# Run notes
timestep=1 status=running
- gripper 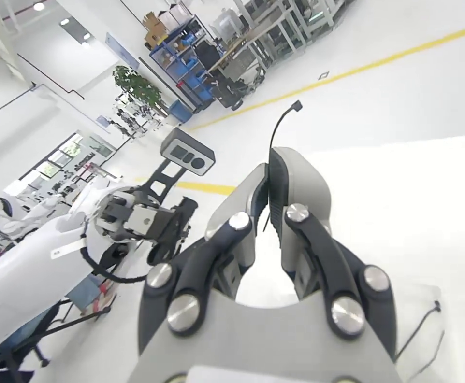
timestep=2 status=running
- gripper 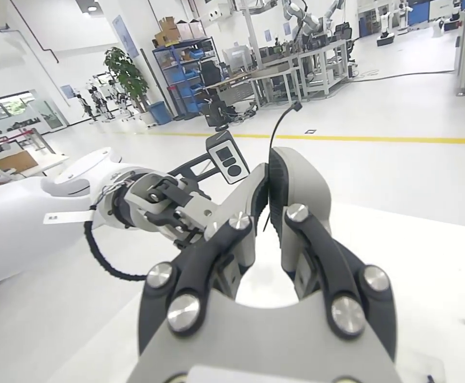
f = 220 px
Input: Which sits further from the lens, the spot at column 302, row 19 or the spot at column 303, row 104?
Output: the spot at column 303, row 104
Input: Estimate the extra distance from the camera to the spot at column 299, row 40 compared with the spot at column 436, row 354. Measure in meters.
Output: 3.04 metres
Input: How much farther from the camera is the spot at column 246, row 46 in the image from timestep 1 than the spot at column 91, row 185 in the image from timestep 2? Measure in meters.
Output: 3.11 metres
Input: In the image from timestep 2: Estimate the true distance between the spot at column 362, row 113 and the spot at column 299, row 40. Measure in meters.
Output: 1.95 metres
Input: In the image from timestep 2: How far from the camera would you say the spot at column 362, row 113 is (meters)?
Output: 2.42 metres
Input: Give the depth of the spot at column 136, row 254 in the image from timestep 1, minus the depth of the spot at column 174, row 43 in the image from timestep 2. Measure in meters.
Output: -1.41 metres
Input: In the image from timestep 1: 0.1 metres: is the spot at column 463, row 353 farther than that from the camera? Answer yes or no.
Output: yes
